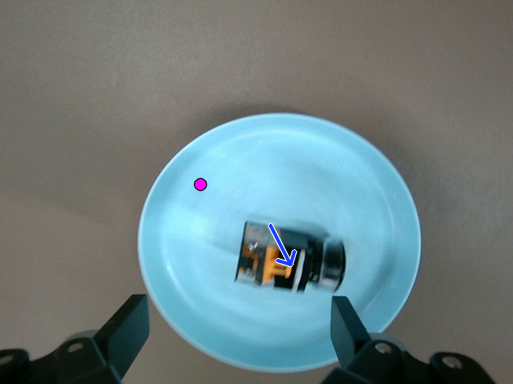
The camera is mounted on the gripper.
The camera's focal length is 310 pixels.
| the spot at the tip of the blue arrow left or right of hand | Right |
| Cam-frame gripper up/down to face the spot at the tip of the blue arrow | Up |
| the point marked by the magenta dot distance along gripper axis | 5.0 cm |
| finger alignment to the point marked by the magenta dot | 2.9 cm left, then 6.6 cm up |
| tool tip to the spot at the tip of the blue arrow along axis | 2.8 cm |
